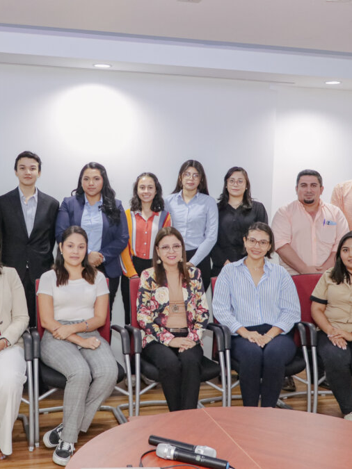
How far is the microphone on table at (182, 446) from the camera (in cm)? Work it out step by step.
Edge pixels: (148, 439), (216, 453)
Physical size ~ 25.9 cm
Size in pixels = sqrt((216 - 148)**2 + (453 - 439)**2) = 69 px
Focal length ~ 580 px
Distance from the camera = focal length * physical size / size in pixels = 580 * 25.9 / 69 = 217.7 cm
